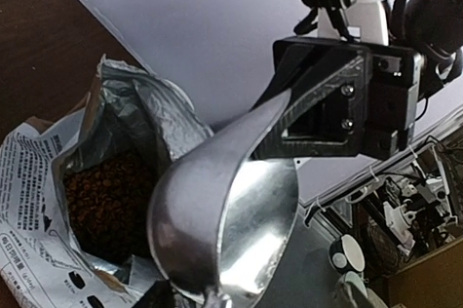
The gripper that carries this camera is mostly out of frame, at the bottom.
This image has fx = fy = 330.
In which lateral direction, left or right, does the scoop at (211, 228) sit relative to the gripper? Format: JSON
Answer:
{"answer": "left"}
